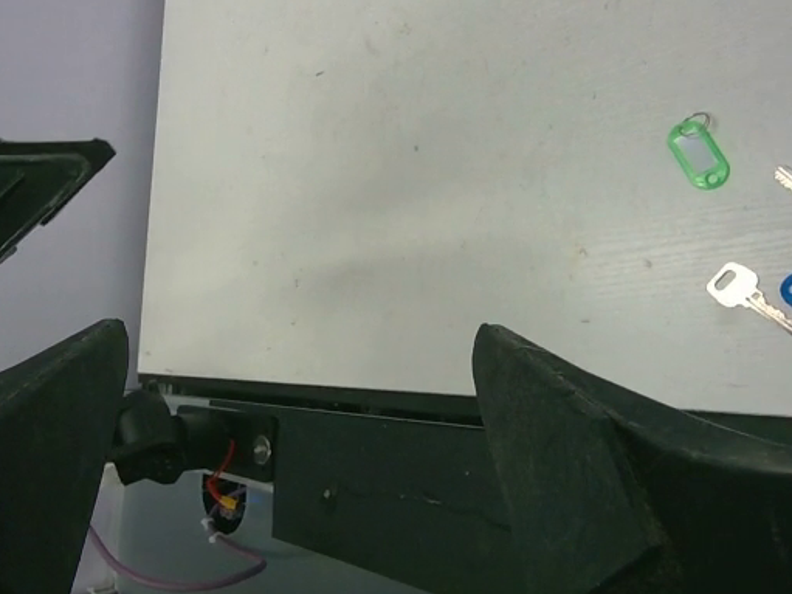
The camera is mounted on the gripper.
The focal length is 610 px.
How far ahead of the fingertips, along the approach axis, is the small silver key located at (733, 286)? Ignoring sideways offset, the small silver key located at (733, 286) is ahead of the fingertips along the tool axis by 137 millimeters.
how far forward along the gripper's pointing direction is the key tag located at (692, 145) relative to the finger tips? Projected onto the approach axis, the distance from the fingertips to the key tag located at (692, 145) comes to 222 millimeters.
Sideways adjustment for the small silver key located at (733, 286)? The lateral shift required before the jaws line up with the small silver key located at (733, 286) is 256 millimeters right.
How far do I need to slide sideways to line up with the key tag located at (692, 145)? The off-center distance of the key tag located at (692, 145) from the gripper centerline is 248 millimeters right.
